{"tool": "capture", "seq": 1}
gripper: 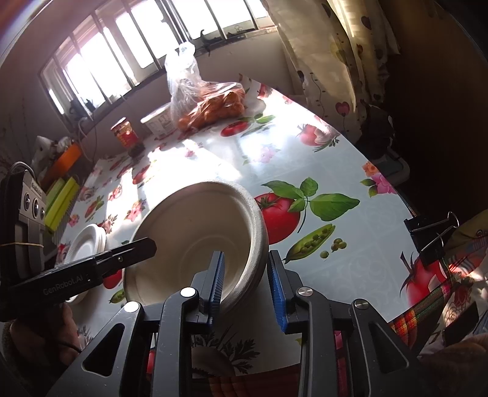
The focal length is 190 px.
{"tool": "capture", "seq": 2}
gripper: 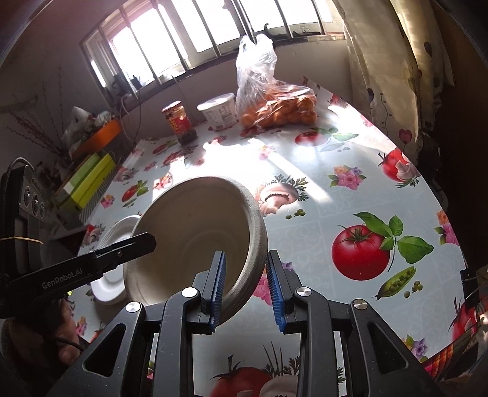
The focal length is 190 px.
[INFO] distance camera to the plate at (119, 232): 31 centimetres
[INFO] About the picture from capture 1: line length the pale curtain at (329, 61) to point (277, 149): 35 centimetres
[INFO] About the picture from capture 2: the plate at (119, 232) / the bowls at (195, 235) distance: 24 centimetres
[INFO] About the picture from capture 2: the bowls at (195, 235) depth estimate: 19 centimetres
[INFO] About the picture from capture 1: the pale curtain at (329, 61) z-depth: 34 centimetres
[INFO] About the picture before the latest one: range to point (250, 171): 26 centimetres
